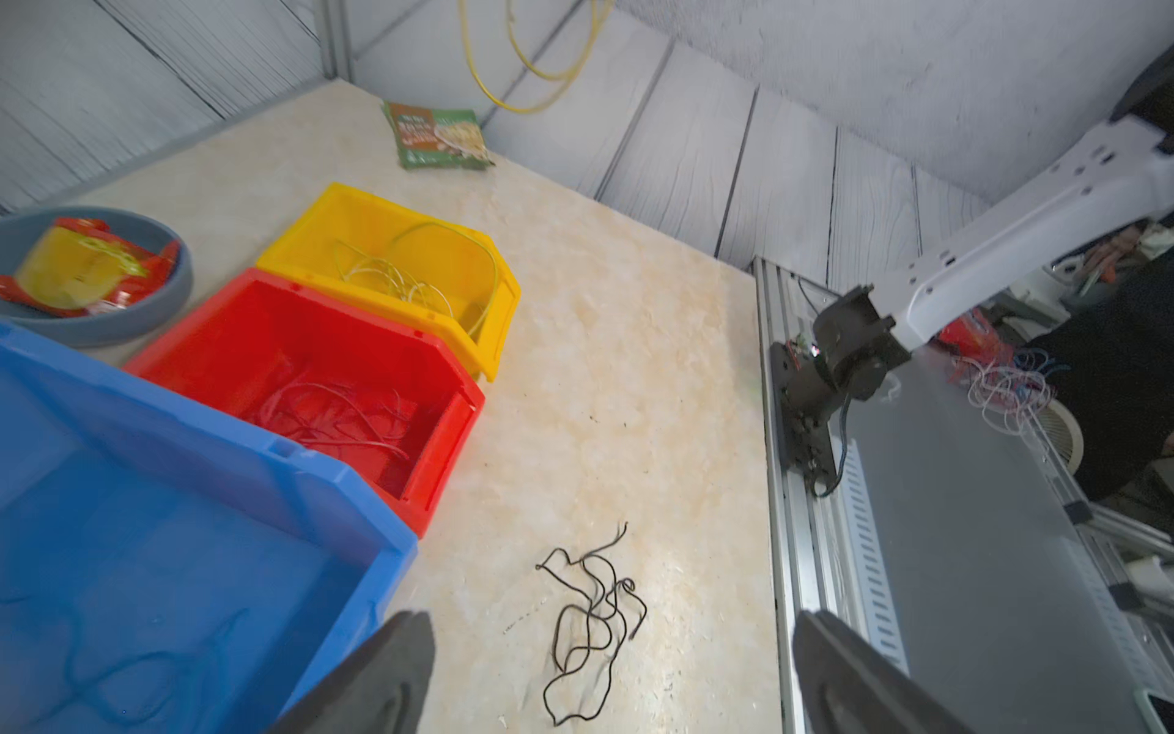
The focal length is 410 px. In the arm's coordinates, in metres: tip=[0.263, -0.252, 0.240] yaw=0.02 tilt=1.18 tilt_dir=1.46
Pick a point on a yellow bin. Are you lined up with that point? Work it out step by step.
Yellow bin: pixel (422, 271)
Where the gripper would land if lowered vertically: (494, 704)
Error right in the picture ≈ -0.127 m
Error up in the picture ≈ 0.323 m
Picture right, in the arm's axes = (cos(yaw), sin(yaw)) = (cos(0.02), sin(0.02)) = (1.000, 0.020)
Picture up, in the arm's axes = (-sin(yaw), cos(yaw)) = (-0.020, 1.000)
Move = error right · picture right + error up · picture up = -0.127 · (1.000, 0.020) + 0.323 · (-0.020, 1.000) = (-0.133, 0.320) m
New position = tip + move = (0.263, -0.252) + (-0.133, 0.320) = (0.130, 0.068) m
Length of the move = √((-0.133)² + 0.320²) = 0.347 m
Lined up (within 0.02 m)? 0.347 ≥ 0.02, so no
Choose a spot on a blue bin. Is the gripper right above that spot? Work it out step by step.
Blue bin: pixel (205, 556)
Where the gripper would land if lowered vertically: (494, 704)
Error right in the picture ≈ -0.187 m
Error up in the picture ≈ 0.065 m
Picture right, in the arm's axes = (cos(yaw), sin(yaw)) = (cos(0.02), sin(0.02)) = (1.000, 0.020)
Picture up, in the arm's axes = (-sin(yaw), cos(yaw)) = (-0.020, 1.000)
Move = error right · picture right + error up · picture up = -0.187 · (1.000, 0.020) + 0.065 · (-0.020, 1.000) = (-0.188, 0.061) m
New position = tip + move = (0.263, -0.252) + (-0.188, 0.061) = (0.075, -0.191) m
Length of the move = √((-0.188)² + 0.061²) = 0.198 m
Lined up (within 0.02 m)? 0.198 ≥ 0.02, so no
